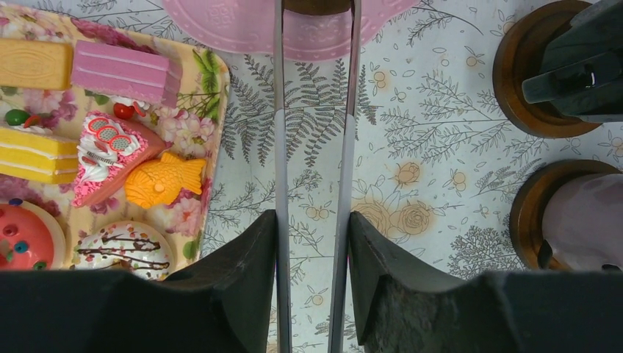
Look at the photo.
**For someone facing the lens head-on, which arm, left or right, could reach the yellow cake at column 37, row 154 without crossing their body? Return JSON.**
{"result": "right"}

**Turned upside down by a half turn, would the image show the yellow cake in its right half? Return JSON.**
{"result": "yes"}

